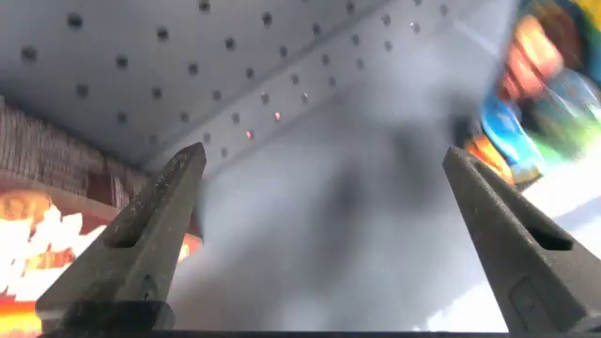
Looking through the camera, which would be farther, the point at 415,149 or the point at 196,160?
the point at 415,149

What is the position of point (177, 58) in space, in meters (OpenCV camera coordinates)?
(-0.064, -0.058, 0.164)

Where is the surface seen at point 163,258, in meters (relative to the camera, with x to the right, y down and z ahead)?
(-0.038, 0.025, 0.086)

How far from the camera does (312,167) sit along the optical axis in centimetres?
22.7

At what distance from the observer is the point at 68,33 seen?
0.436 ft

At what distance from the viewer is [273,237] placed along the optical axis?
8.40 inches

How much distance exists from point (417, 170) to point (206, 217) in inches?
6.08

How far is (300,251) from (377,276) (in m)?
0.050

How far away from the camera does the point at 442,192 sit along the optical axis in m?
0.196

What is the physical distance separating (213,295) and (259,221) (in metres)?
0.058

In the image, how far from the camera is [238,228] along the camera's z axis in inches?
8.80

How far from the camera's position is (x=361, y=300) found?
18.3 cm

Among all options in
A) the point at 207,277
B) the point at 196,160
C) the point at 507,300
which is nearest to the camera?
the point at 507,300

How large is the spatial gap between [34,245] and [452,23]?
11.74 inches

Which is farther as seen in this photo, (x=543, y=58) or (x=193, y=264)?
(x=193, y=264)

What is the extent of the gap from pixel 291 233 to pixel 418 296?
86 millimetres

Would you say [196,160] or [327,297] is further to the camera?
[327,297]

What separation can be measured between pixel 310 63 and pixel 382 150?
0.252ft

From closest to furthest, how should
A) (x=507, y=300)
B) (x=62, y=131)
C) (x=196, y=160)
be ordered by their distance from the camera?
(x=507, y=300), (x=196, y=160), (x=62, y=131)

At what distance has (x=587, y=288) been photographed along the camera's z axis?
0.066 meters

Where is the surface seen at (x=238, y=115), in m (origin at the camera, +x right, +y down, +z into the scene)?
(-0.043, -0.037, 0.213)

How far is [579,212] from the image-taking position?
172 millimetres

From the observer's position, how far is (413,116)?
22.2cm
